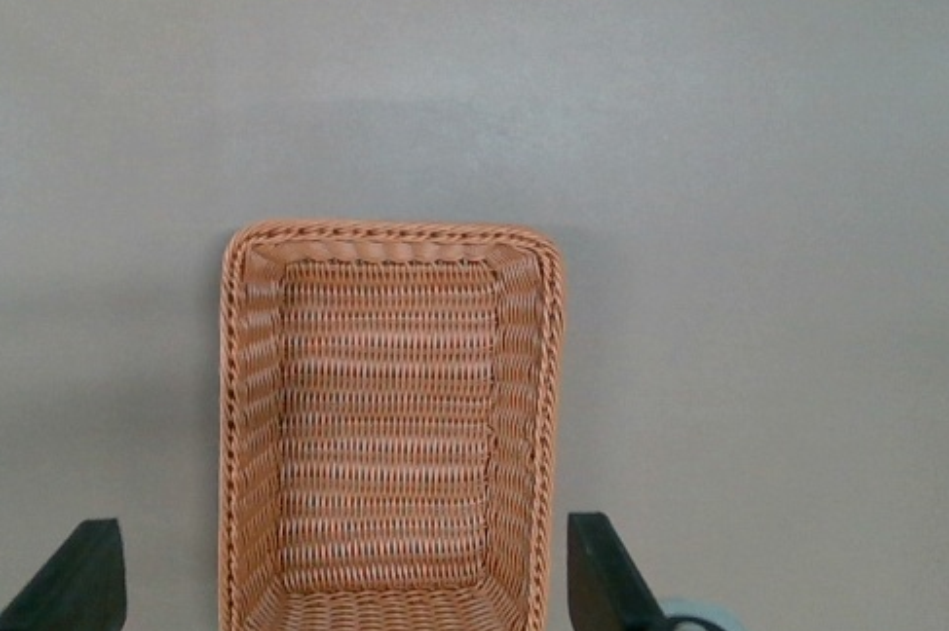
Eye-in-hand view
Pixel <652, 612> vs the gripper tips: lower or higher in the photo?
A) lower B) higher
A)
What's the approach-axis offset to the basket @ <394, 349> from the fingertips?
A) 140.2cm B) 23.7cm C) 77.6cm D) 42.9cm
D)
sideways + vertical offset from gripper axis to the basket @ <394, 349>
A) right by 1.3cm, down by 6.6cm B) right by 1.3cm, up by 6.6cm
A)
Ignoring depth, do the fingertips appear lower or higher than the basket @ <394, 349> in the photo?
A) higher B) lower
B)
